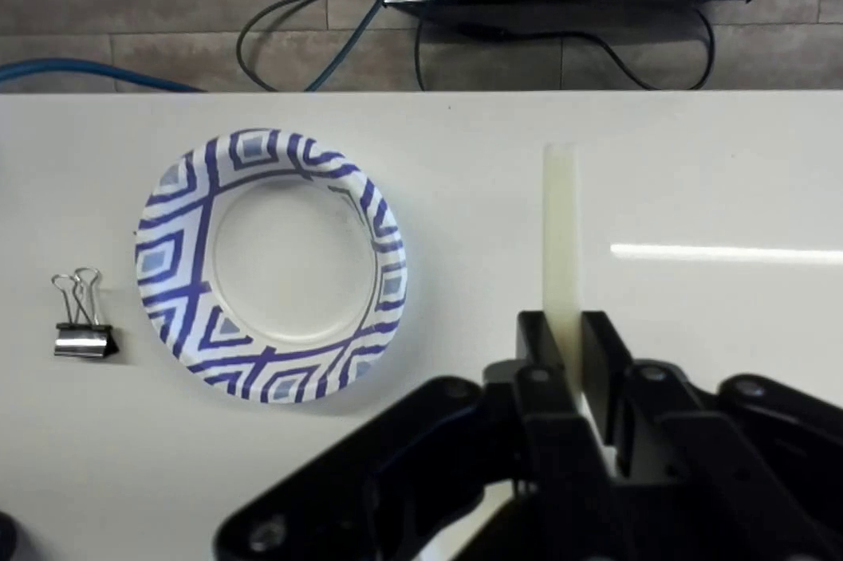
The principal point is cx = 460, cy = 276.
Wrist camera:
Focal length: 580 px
Query: What is the position of the binder clip in cm, measured from the camera along the axes x right, y down, z forward?
Result: (-22.9, 3.8, 35.8)
